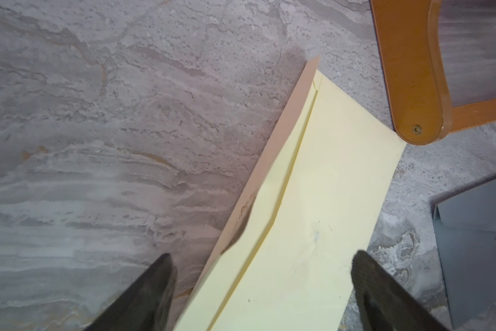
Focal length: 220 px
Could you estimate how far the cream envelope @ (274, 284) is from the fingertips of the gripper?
approximately 6.6 cm
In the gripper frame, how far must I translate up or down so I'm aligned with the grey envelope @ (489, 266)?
11.5 cm down
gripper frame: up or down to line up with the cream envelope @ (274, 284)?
down
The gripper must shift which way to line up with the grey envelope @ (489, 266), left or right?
right
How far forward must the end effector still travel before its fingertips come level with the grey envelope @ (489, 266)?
approximately 7.6 cm
